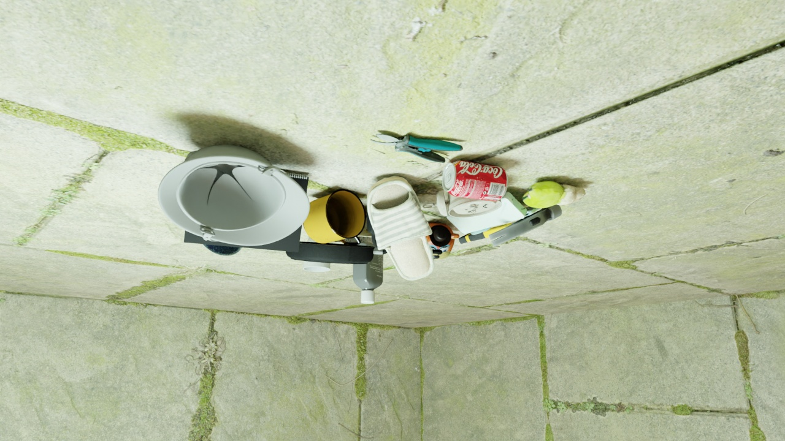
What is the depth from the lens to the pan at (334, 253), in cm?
127.5
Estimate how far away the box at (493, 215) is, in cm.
122.4
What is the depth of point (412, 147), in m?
0.909
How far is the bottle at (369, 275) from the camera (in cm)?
150.5
